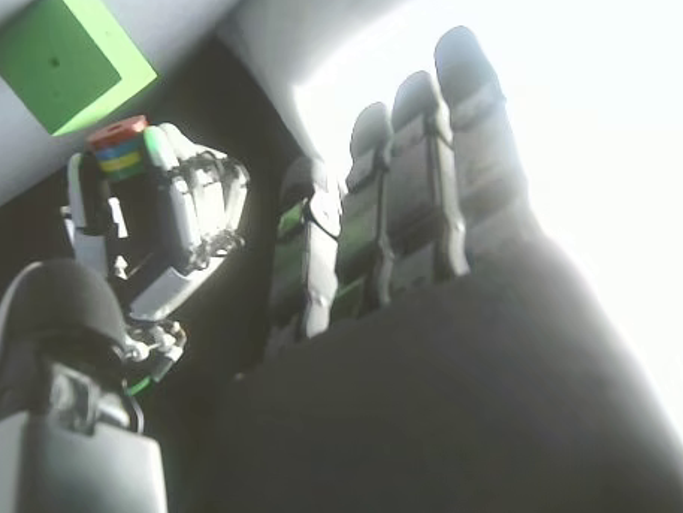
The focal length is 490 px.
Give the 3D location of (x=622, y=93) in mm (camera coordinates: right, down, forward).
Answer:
(276, -160, 480)

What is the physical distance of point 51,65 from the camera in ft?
1.00

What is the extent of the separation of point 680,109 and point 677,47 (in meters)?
0.06

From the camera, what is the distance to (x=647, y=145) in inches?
19.36

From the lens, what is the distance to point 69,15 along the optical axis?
0.29 meters

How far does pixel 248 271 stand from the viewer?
89.1 centimetres

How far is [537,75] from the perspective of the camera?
509mm

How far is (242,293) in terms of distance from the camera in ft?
2.92

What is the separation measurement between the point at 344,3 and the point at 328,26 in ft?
0.11

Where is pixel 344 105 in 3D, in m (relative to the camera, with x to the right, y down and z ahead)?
(0.004, -0.200, 0.648)

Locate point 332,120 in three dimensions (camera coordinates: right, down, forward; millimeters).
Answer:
(-12, -188, 675)

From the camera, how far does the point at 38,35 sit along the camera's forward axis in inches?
11.84

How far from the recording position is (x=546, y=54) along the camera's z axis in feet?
1.62

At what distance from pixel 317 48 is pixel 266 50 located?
0.277ft

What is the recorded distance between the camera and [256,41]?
0.64 meters

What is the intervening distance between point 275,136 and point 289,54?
0.924 ft
